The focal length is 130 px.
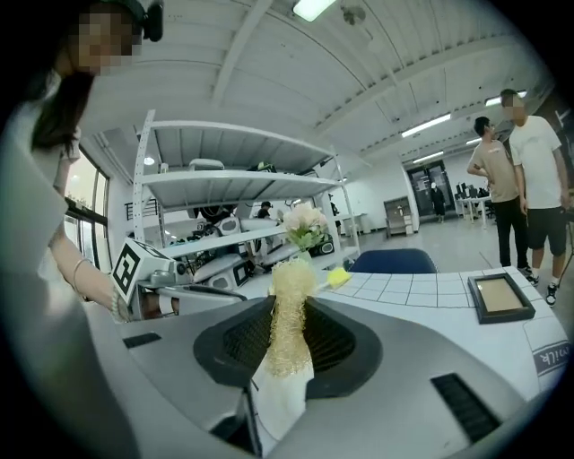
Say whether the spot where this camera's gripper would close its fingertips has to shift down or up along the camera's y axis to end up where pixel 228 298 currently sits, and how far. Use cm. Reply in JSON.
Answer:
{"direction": "down", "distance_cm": 2.3}

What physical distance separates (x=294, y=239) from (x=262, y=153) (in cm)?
124.5

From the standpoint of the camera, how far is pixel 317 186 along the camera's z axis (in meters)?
1.476

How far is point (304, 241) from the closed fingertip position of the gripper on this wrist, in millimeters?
364

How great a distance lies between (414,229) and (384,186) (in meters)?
1.694

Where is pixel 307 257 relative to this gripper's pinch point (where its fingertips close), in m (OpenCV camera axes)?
(0.068, 0.045, 0.395)

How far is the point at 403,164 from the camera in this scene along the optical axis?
12.282ft

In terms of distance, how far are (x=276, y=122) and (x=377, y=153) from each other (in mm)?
3145

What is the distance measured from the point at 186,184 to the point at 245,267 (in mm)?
784

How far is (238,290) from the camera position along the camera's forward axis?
2.828 feet

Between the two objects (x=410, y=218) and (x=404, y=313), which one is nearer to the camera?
(x=404, y=313)

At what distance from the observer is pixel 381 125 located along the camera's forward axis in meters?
2.329

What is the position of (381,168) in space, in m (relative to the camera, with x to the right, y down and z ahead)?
(3.064, -2.152, 3.844)

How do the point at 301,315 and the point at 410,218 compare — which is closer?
the point at 301,315

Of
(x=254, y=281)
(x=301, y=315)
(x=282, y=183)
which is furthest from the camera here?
(x=282, y=183)

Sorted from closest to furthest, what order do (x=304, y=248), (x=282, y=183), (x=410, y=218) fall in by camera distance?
(x=304, y=248) < (x=282, y=183) < (x=410, y=218)

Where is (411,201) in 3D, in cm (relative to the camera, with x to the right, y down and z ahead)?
(378.7, -95.8, 339.6)

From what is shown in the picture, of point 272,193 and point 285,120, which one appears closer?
point 272,193

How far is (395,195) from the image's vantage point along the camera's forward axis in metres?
3.715

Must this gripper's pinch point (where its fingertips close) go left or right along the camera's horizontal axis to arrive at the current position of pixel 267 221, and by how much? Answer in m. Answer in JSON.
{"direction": "left", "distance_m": 0.207}

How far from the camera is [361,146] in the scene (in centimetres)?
319.8

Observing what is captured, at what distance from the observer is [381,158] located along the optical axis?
3.757 meters

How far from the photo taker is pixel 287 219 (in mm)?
468

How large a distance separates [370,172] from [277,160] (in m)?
4.122

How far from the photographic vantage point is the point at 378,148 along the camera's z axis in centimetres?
308.7

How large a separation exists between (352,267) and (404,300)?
29.9 cm

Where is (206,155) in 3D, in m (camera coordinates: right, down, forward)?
(-0.808, -0.731, 1.078)
